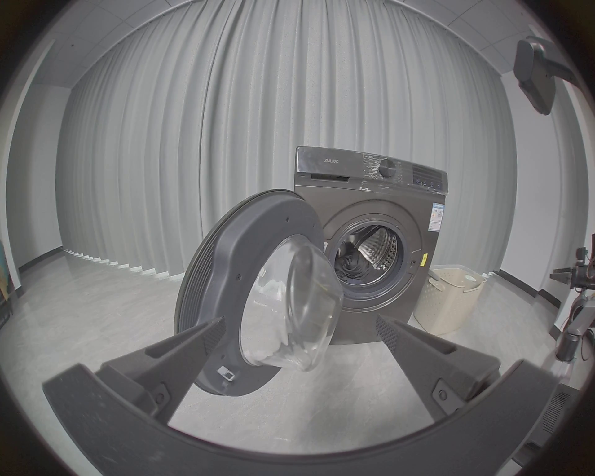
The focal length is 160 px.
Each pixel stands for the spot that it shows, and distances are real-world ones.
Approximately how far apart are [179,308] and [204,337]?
0.11 meters

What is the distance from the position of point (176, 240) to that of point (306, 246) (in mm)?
1229

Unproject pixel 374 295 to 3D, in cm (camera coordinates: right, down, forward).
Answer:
(32.6, 24.2, 61.2)

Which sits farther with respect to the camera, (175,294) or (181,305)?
(175,294)

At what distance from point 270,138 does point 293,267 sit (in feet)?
3.15

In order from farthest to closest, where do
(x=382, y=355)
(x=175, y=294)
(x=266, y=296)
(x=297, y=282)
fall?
(x=175, y=294) → (x=382, y=355) → (x=297, y=282) → (x=266, y=296)

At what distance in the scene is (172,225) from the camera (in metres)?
1.05

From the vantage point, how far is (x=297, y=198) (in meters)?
0.30

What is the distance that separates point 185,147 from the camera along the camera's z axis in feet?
2.89

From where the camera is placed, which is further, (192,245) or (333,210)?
(192,245)

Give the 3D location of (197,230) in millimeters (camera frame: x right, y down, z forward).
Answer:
(-715, -51, 1055)

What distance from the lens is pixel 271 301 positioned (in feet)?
0.75

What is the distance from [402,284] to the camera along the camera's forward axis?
1.942 ft

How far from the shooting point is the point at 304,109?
0.86 m

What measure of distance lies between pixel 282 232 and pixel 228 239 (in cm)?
10.3

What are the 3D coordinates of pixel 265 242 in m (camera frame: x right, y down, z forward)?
(-0.045, 0.007, 0.232)

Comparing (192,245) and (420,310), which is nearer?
(420,310)

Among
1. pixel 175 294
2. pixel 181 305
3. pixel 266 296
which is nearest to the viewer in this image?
pixel 181 305

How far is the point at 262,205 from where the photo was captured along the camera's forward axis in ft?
0.75

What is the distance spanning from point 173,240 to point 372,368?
59.98 inches

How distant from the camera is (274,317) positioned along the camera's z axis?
0.747ft

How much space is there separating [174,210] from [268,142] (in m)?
0.85

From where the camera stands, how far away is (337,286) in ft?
1.23
